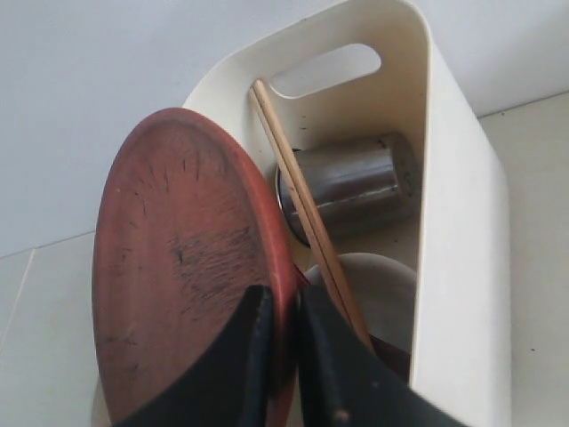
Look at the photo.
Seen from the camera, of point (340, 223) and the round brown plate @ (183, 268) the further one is point (340, 223).
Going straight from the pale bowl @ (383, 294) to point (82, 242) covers 51.9 cm.
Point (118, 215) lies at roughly 20.1 cm from the camera.
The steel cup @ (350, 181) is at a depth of 28.4 cm.
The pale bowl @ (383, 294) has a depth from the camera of 27.3 cm.
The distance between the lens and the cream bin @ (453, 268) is 16.9 cm.
